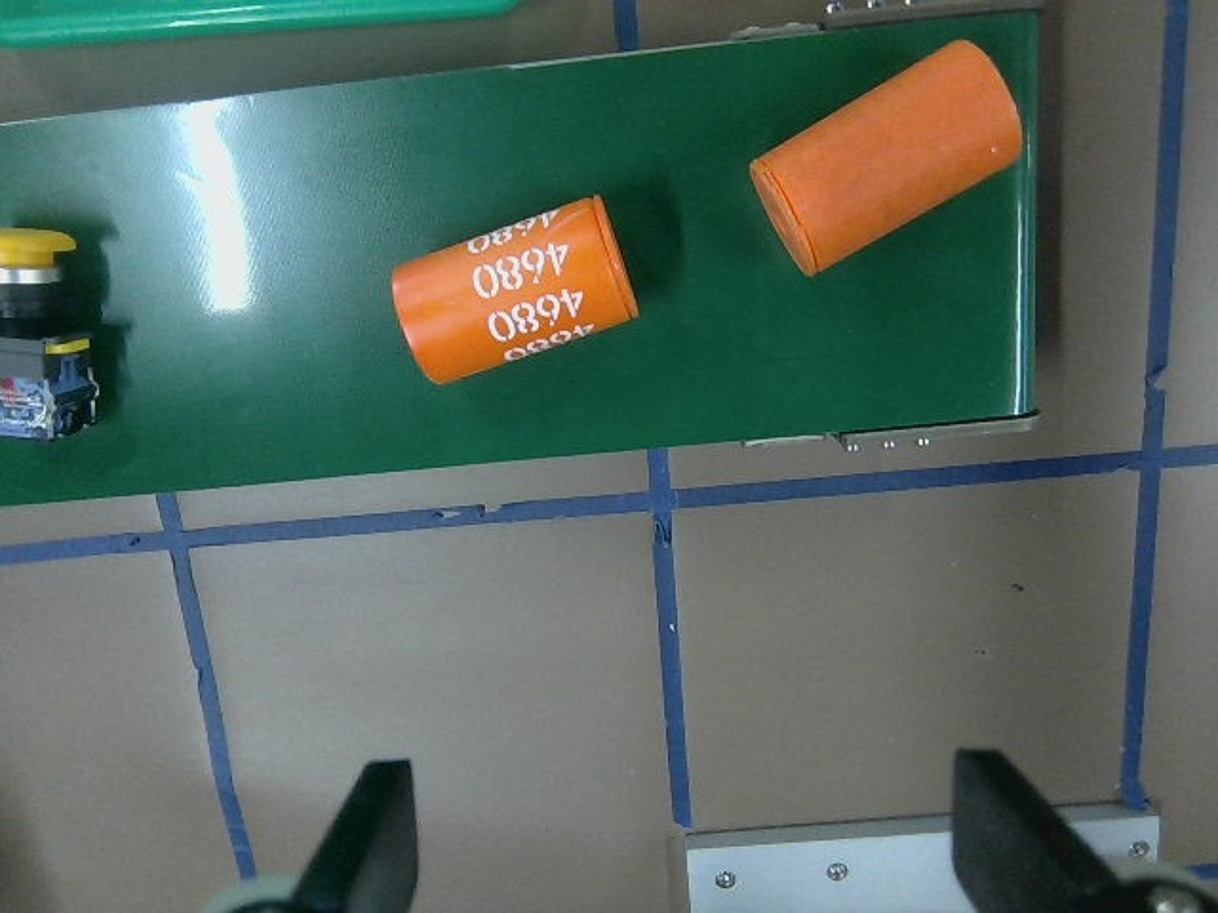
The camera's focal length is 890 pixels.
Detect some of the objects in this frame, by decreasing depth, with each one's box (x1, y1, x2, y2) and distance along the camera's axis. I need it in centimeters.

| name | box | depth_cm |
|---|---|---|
| green metal panel | [0, 13, 1037, 504] | 34.6 |
| small motor with yellow cap | [0, 228, 99, 441] | 33.3 |
| orange cylinder | [750, 40, 1022, 276] | 30.4 |
| orange cylinder | [392, 196, 638, 384] | 30.3 |

